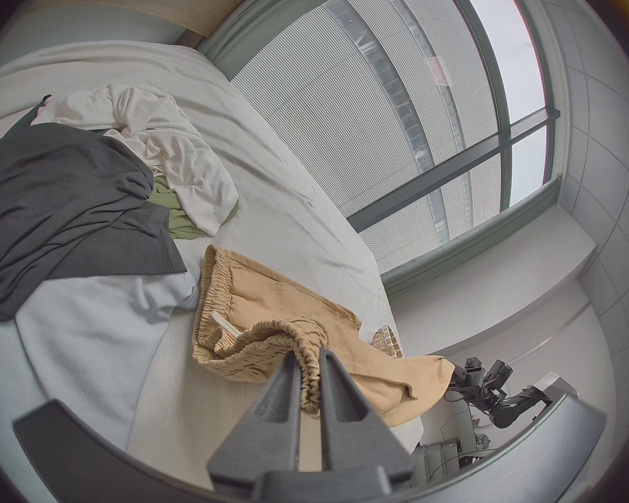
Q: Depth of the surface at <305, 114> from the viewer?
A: The depth is 0.956 m.
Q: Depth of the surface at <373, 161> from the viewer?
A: The depth is 1.211 m.
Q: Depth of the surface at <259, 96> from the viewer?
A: The depth is 0.842 m.
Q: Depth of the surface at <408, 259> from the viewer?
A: The depth is 1.819 m.
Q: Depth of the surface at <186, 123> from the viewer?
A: The depth is 0.227 m.
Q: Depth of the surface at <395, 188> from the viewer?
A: The depth is 1.395 m.
